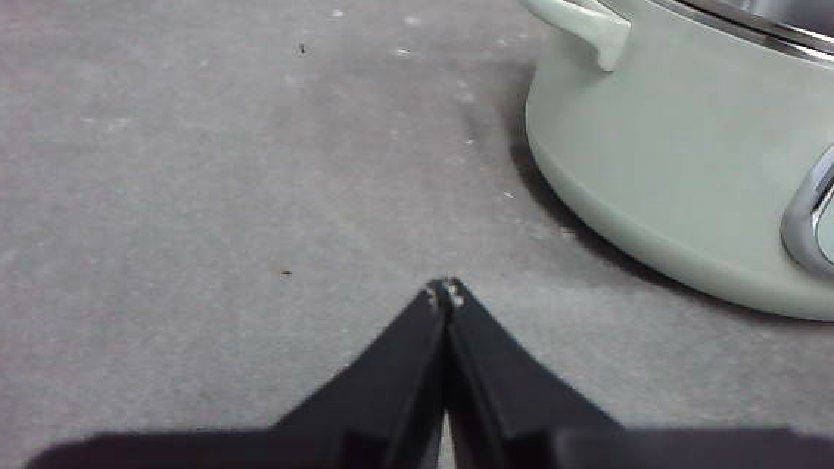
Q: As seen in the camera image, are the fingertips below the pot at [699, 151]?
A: Yes.
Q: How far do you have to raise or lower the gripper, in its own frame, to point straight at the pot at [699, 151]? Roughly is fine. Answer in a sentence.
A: It's 0.02 meters down in the gripper's frame.
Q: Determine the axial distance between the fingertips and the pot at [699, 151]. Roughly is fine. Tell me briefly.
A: About 0.16 meters.
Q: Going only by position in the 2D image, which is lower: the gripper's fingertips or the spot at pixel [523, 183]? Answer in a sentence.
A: In the 2D image, the gripper's fingertips appear lower than the spot at pixel [523, 183].
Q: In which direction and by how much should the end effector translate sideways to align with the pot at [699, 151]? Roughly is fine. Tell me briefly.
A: Best guess: 0.11 meters to the right.
